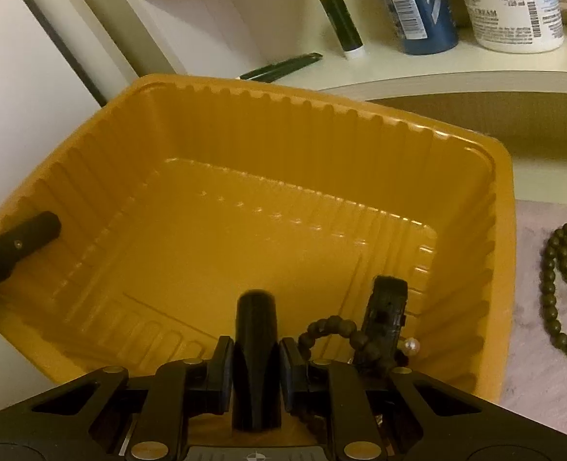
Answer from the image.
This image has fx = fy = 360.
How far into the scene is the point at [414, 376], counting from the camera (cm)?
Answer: About 8.1 centimeters.
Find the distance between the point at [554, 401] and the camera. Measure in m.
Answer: About 0.115 meters.
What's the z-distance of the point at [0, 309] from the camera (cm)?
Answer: About 13.0 centimeters.
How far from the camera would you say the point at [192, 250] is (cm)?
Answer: About 22.6 centimeters.
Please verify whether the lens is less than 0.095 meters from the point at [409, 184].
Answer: No.
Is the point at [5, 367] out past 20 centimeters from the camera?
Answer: Yes.
